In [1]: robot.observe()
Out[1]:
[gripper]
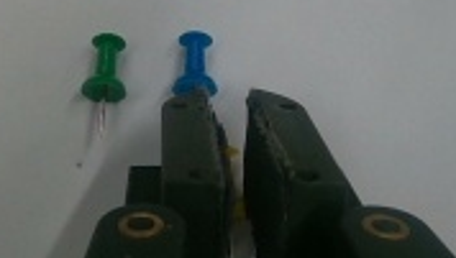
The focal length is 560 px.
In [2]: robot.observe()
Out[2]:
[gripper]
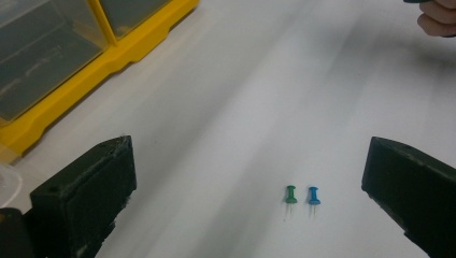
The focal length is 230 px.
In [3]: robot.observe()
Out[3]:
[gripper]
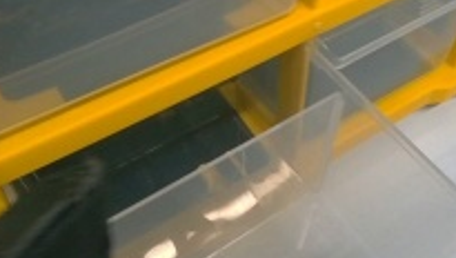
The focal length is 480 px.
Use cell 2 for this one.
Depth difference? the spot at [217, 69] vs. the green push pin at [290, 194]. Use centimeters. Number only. 6.9
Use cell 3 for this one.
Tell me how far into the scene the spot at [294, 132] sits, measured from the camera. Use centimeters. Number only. 17.8
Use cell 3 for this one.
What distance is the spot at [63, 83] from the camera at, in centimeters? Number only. 14.5
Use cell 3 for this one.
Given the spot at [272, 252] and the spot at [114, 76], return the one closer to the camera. spot at [114, 76]
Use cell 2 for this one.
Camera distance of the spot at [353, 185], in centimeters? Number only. 19.7
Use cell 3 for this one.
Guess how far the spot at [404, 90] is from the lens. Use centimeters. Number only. 27.9
